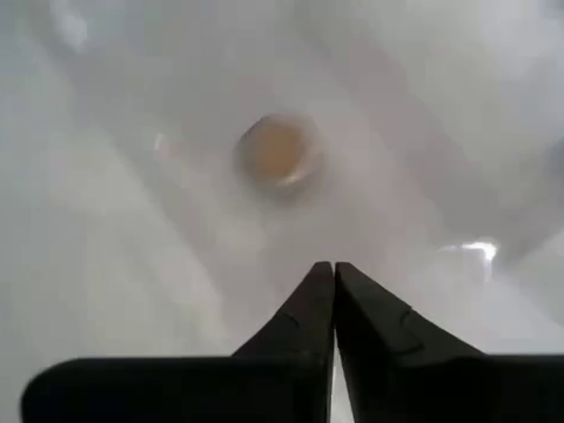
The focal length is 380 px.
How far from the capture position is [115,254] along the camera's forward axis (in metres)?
0.249

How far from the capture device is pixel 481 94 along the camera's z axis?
0.248 metres

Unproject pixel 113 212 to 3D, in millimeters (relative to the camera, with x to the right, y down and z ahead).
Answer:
(-109, 0, 252)

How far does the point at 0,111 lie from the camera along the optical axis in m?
0.262

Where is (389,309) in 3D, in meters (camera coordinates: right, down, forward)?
(0.021, 0.019, 0.074)

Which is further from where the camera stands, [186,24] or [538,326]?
[186,24]

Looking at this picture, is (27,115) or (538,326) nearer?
(538,326)

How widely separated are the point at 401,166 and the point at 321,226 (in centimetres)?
6.6

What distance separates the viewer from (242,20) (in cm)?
26.1

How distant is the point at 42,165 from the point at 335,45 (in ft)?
0.688

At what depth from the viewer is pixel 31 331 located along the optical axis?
0.246 meters

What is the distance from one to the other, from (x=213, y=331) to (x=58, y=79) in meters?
0.198

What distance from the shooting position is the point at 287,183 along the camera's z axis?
0.249m

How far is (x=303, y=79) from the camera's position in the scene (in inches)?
10.03

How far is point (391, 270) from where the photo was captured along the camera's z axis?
0.240 metres

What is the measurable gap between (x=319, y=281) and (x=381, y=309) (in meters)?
0.020

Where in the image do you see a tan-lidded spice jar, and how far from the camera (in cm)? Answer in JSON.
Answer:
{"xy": [276, 149], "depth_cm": 25.1}
